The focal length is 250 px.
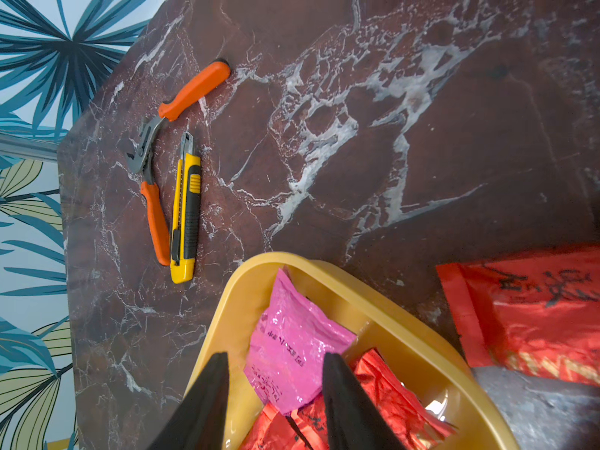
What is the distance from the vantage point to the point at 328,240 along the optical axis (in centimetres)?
20.6

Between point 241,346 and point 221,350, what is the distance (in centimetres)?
2.5

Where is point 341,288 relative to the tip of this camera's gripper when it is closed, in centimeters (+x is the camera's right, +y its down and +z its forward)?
(3.0, -2.0, 3.6)

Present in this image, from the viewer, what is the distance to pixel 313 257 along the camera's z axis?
0.212 metres

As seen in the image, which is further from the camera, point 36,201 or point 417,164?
point 36,201

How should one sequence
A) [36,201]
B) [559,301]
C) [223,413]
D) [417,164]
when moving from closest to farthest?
[223,413], [559,301], [417,164], [36,201]

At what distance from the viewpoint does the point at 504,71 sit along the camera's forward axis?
0.157m

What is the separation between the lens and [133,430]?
1.123 ft

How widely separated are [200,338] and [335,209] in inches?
8.06

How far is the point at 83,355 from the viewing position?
1.404 ft

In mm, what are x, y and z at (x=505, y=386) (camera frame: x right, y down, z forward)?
(115, 85, 157)

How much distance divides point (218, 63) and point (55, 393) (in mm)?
664

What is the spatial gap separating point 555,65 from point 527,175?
0.054 m

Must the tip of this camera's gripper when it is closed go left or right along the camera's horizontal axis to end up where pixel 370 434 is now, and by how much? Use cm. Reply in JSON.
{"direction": "right", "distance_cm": 2.6}

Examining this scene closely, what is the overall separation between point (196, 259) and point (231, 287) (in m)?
0.136

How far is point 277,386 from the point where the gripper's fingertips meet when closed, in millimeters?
108

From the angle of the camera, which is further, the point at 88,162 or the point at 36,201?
the point at 36,201

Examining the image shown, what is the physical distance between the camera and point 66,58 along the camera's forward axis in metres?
0.370

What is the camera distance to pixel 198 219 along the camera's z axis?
0.908 ft

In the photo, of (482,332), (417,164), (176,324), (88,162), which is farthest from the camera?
(88,162)

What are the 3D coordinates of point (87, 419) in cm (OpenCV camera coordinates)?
(-37.8, 32.3, 41.7)

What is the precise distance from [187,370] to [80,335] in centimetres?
32.0

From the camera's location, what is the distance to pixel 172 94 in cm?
30.5

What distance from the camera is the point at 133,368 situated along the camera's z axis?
13.60 inches

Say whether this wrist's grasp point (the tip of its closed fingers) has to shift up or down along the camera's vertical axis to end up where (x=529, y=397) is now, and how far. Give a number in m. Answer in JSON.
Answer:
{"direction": "down", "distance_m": 0.038}

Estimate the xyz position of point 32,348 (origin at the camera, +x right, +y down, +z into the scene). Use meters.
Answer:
(-0.531, 0.230, 0.451)

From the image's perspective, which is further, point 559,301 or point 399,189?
point 399,189
